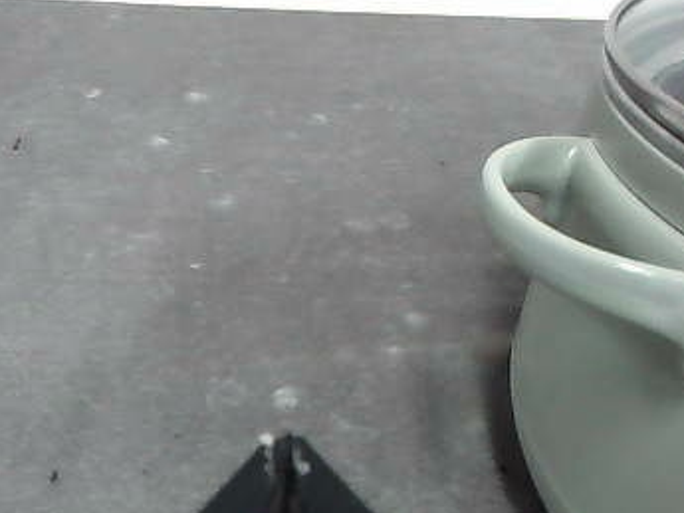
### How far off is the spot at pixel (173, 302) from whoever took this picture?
36.6 centimeters

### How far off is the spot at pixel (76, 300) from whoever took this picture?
36.2 centimeters

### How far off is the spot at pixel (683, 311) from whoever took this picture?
17.6 centimeters

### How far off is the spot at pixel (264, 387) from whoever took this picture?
32.5 centimeters

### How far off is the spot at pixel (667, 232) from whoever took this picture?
19.4 centimeters

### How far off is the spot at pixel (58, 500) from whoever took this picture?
27.1 centimeters

